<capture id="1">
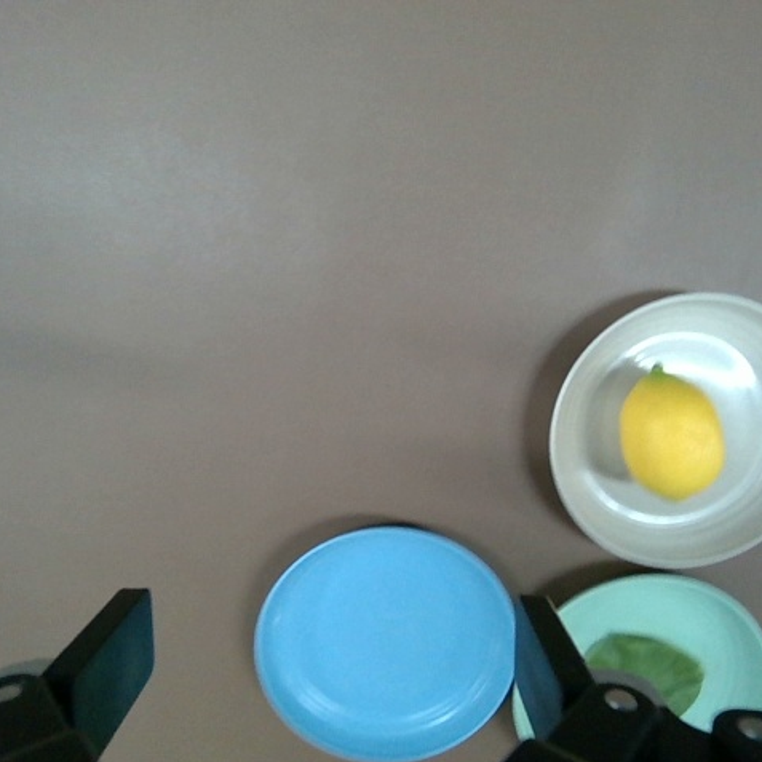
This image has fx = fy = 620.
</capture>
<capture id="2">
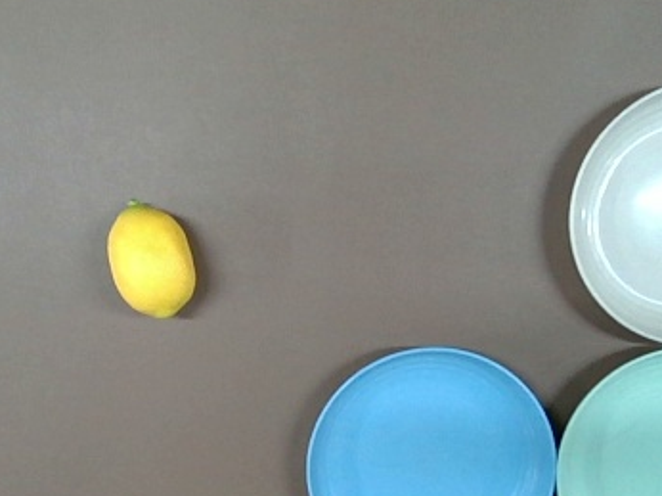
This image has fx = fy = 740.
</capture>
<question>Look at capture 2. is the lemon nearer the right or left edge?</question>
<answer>left</answer>
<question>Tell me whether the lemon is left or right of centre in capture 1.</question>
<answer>right</answer>
